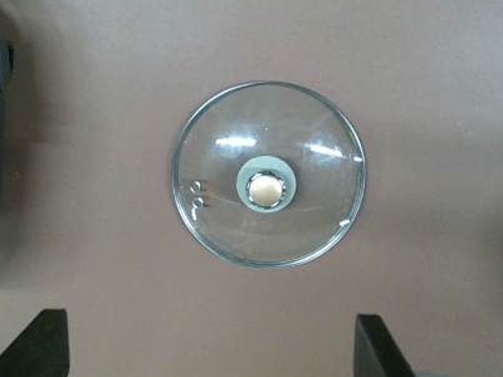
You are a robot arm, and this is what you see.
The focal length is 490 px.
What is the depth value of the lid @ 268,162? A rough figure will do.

About 58 cm from the camera.

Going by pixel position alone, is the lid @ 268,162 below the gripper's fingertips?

No.

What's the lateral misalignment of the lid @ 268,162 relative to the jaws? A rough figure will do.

4 cm right, approximately.

